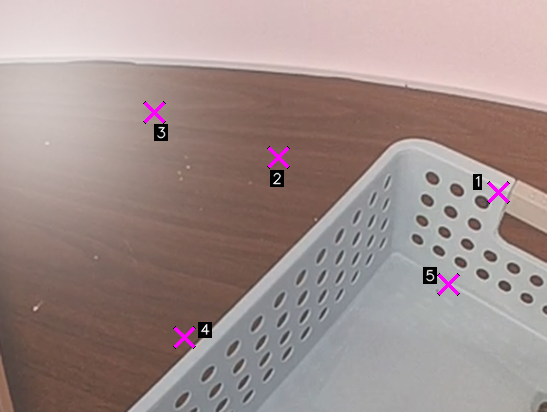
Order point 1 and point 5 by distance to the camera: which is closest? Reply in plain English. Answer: Point 1 is closest.
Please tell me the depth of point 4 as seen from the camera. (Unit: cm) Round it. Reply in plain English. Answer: 28 centimetres from the camera.
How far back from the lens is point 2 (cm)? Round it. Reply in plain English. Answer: Estimated at 39 centimetres.
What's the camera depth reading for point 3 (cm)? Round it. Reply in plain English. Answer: I'd estimate 44 centimetres.
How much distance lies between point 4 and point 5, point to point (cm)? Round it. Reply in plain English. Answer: Around 16 centimetres.
